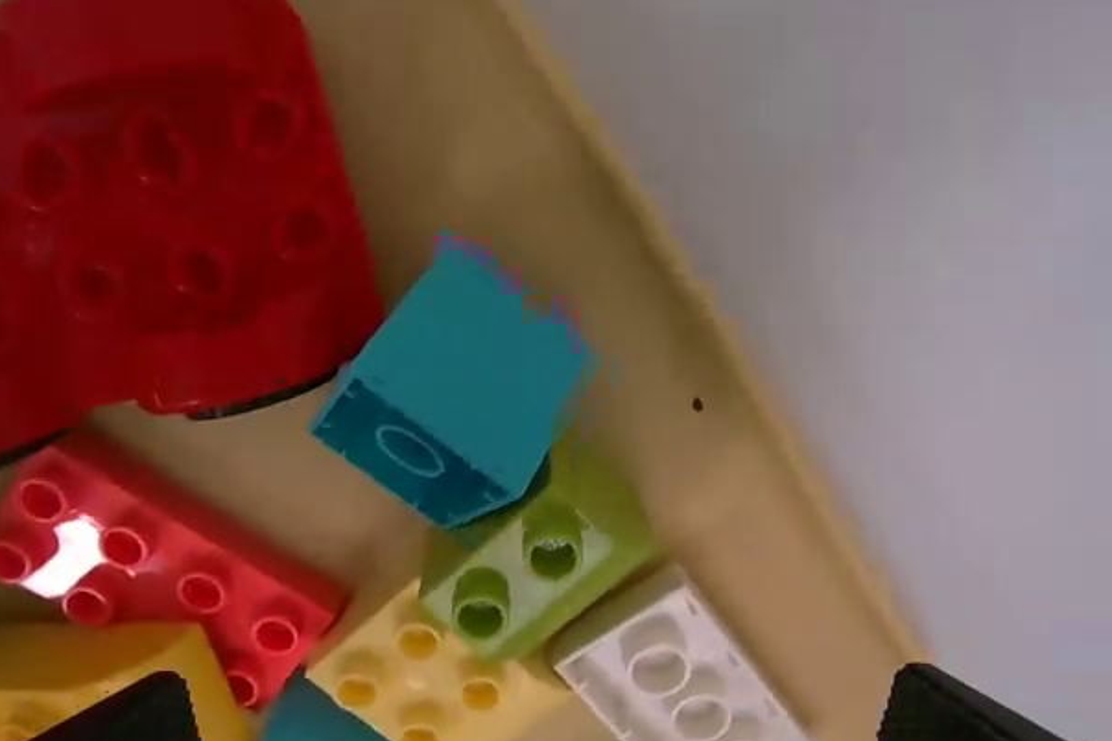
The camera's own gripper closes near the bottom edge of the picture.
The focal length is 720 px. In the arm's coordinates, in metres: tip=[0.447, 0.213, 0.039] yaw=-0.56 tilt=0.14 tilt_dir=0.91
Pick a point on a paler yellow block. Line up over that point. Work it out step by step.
Paler yellow block: pixel (450, 708)
Where the gripper would land: (538, 607)
Offset right in the picture: about -0.017 m
Offset up in the picture: about -0.028 m
Picture right, in the arm's axes = (cos(yaw), sin(yaw)) = (cos(-0.56), sin(-0.56)) = (0.847, -0.531)
Picture up, in the arm's axes = (-sin(yaw), cos(yaw)) = (0.531, 0.847)
Move = offset right * picture right + offset up * picture up = -0.017 * (0.847, -0.531) + (-0.028) * (0.531, 0.847) = (-0.029, -0.015) m
Target = tip + move = (0.447, 0.213) + (-0.029, -0.015) = (0.418, 0.198) m
Length of the move = sqrt((-0.029)^2 + (-0.015)^2) = 0.033 m
Lined up to begin with (within 0.02 m)? 0.033 >= 0.02, so no
